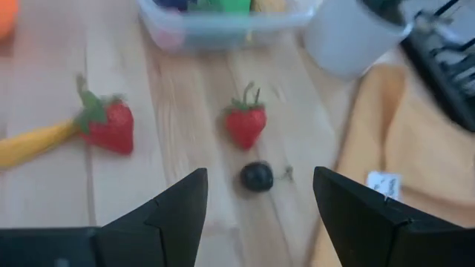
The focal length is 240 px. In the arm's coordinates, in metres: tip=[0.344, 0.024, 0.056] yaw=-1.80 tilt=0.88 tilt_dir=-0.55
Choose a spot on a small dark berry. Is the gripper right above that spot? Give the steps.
Small dark berry: pixel (257, 176)
Where the gripper would land: (214, 204)
Gap right in the image ≈ 0.026 m
Gap up in the image ≈ 0.019 m
Image right, in the arm's axes = (cos(yaw), sin(yaw)) = (cos(-1.80), sin(-1.80)) = (-0.227, -0.974)
Image up, in the arm's axes = (-sin(yaw), cos(yaw)) = (0.974, -0.227)
Move = gap right * image right + gap up * image up = 0.026 * (-0.227, -0.974) + 0.019 * (0.974, -0.227) = (0.013, -0.030) m
New position = tip + move = (0.344, 0.024) + (0.013, -0.030) = (0.357, -0.006) m
Length of the move = sqrt(0.013^2 + (-0.030)^2) = 0.033 m
Lined up (within 0.02 m)? 0.033 >= 0.02, so no
